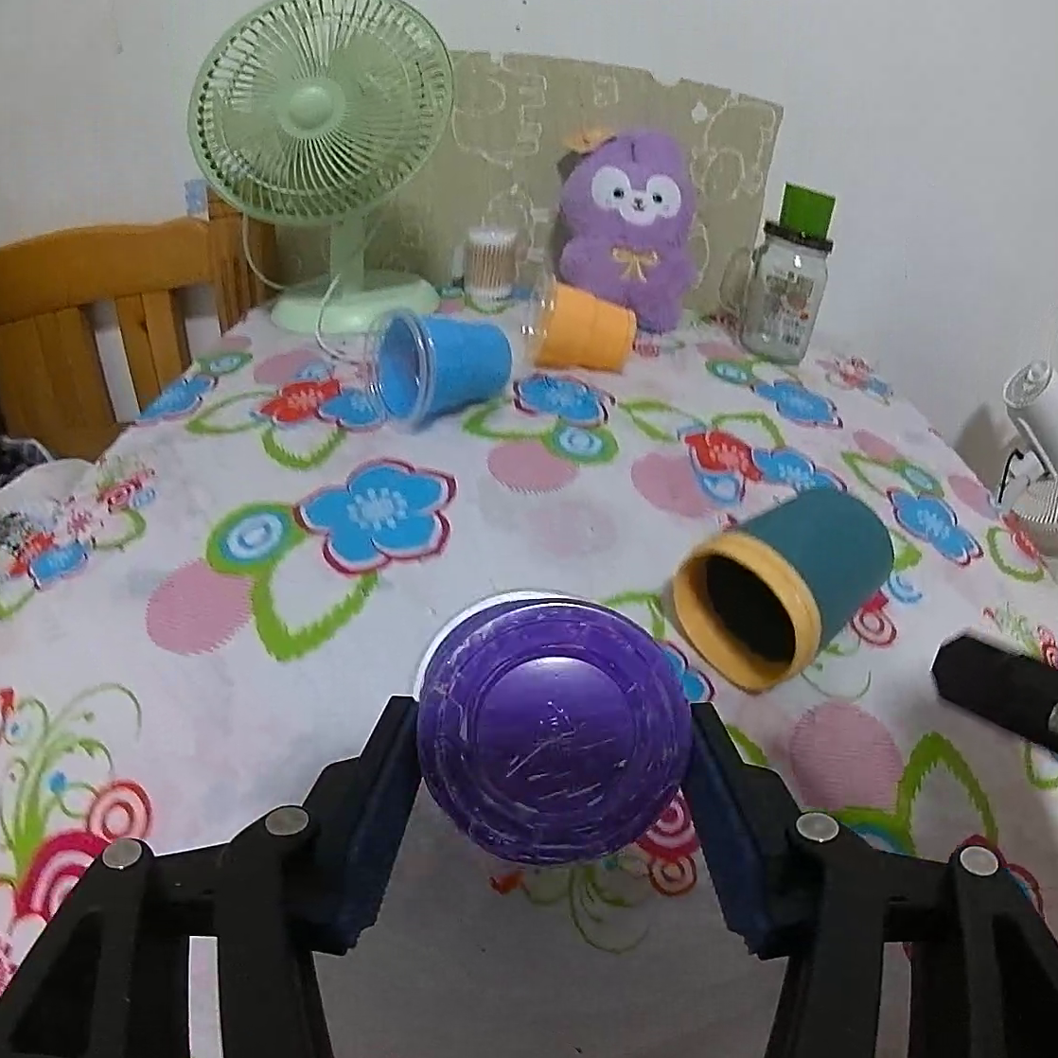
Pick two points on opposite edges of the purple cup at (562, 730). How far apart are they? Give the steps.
Actual span ≈ 5.1 cm
Edge pixels: (416, 730), (692, 730)
Span in the image = 692 − 416 = 276 px
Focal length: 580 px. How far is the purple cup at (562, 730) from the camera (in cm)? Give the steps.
Depth = focal length × actual span / span in the image = 580 × 5.1 / 276 = 10.7 cm
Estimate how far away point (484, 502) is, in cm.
31.2
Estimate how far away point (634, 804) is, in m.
0.101
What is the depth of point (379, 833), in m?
0.081
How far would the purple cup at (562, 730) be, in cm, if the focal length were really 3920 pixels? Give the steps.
Depth = focal length × actual span / span in the image = 3920 × 5.1 / 276 = 72.4 cm
